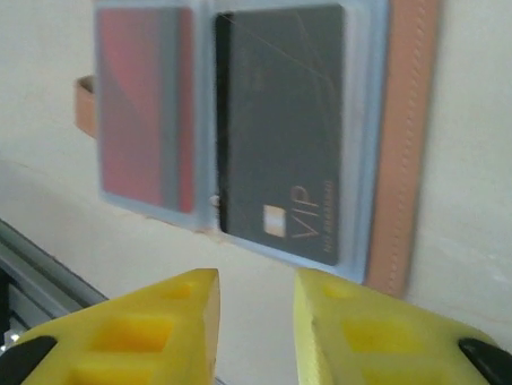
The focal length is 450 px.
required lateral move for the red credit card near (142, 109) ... Left
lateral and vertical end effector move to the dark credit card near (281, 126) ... Right by 0.9 cm, up by 0.5 cm
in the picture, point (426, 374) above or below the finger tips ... Below
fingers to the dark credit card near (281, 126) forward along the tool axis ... 6.9 cm
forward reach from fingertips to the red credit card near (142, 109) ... 10.7 cm
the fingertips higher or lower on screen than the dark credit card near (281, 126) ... Lower
